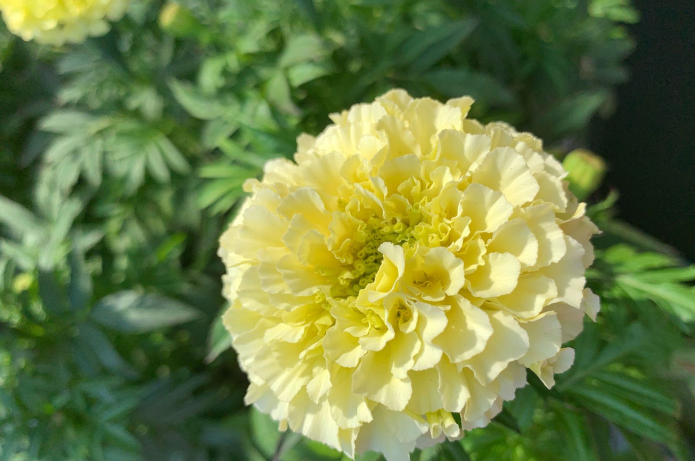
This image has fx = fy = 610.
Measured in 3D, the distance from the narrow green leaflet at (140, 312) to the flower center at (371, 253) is 0.095 m.
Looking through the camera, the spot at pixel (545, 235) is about 0.116 m away.
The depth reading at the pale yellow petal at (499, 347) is 0.112 m.
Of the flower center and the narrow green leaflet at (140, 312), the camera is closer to the flower center.
